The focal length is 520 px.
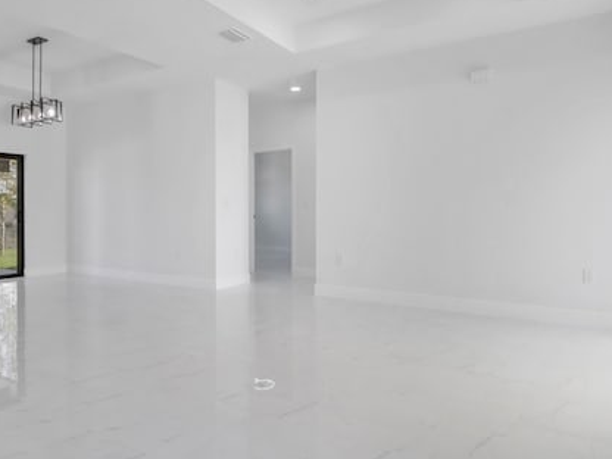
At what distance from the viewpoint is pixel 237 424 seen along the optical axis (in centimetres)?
247

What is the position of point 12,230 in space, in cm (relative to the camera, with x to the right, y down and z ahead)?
(-479, 1, 813)

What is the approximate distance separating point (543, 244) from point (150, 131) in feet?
18.3

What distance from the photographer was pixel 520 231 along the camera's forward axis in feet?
17.3

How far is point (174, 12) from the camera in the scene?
15.2 ft

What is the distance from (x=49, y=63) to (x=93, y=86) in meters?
0.65

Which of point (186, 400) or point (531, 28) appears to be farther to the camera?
point (531, 28)

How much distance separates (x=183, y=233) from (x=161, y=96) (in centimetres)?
207

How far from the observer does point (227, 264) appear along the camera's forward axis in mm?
7373

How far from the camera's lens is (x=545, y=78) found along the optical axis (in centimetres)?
514

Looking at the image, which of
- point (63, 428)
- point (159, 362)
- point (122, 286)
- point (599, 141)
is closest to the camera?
point (63, 428)

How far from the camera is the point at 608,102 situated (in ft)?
15.9

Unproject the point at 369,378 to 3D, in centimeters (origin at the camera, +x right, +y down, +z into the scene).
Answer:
(39, 93, 321)

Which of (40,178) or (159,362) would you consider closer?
(159,362)

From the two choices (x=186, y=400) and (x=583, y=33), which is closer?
(x=186, y=400)

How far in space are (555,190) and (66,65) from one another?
6.46 m

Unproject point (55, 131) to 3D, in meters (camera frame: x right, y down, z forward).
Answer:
(-4.26, -1.66, 8.56)

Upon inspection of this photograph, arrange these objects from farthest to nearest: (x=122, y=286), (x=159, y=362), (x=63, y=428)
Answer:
(x=122, y=286) → (x=159, y=362) → (x=63, y=428)

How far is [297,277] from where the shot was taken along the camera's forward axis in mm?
8346

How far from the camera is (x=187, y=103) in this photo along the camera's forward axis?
24.1ft

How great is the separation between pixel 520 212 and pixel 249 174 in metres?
4.73

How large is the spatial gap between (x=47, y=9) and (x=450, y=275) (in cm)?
467

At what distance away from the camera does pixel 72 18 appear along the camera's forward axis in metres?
4.68
